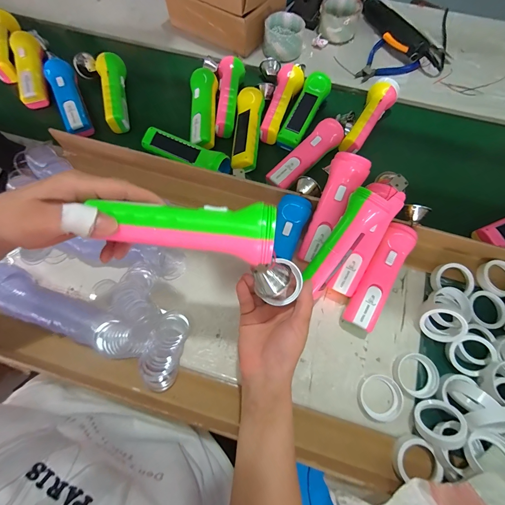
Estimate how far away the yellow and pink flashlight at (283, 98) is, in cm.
50.5
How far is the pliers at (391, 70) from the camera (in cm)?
57.1
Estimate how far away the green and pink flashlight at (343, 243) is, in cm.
35.6
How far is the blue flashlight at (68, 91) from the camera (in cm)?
49.5
